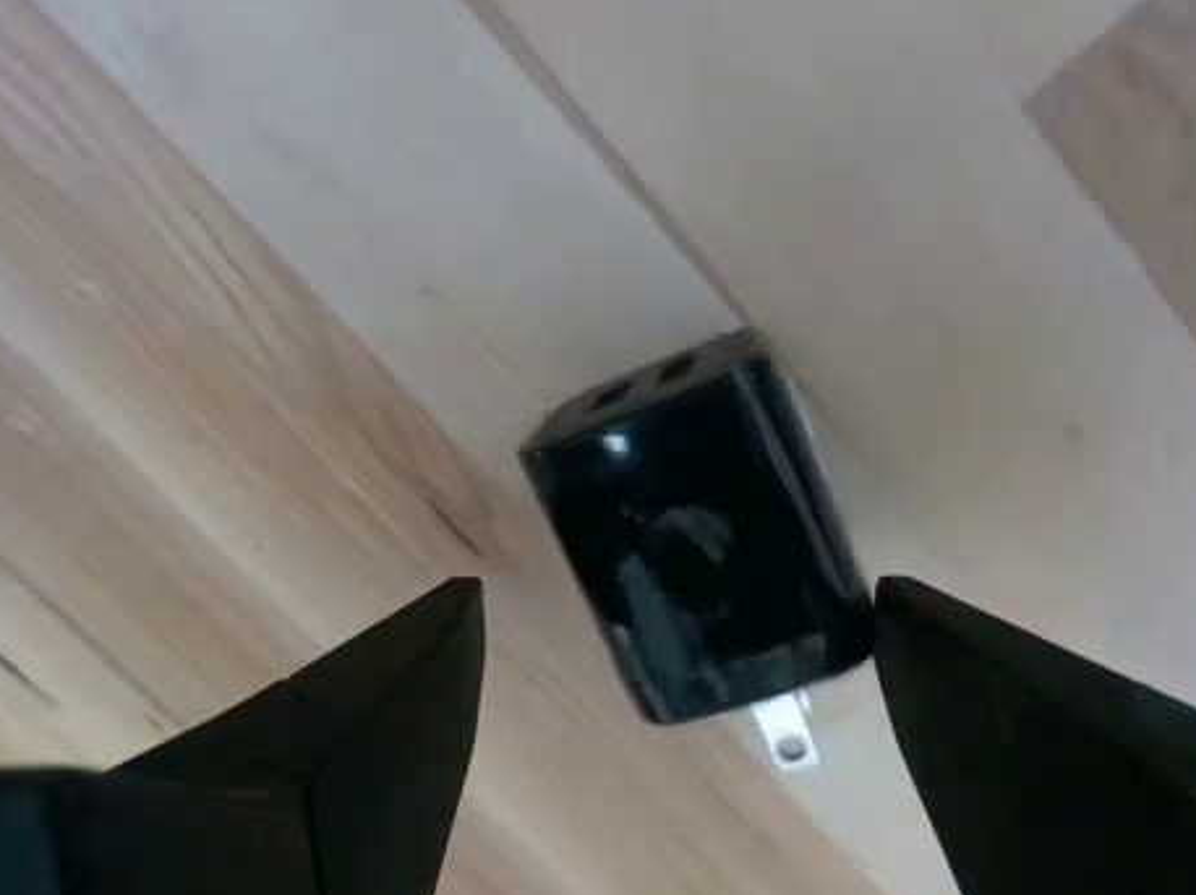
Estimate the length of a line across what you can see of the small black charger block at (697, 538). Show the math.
Actual span ≈ 3.0 cm
Edges: (584, 586), (824, 485)
Span in pixels = √((824 − 584)² + (586 − 485)²) = 260 px
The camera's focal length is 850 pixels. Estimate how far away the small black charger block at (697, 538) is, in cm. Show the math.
Depth = focal length × actual span ÷ span in pixels = 850 × 3.0 ÷ 260 = 9.8 cm
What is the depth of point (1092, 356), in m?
0.115
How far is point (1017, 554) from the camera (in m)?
0.124
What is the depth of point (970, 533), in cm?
12.3
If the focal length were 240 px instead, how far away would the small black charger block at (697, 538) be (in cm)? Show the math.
Depth = focal length × actual span ÷ span in pixels = 240 × 3.0 ÷ 260 = 2.8 cm
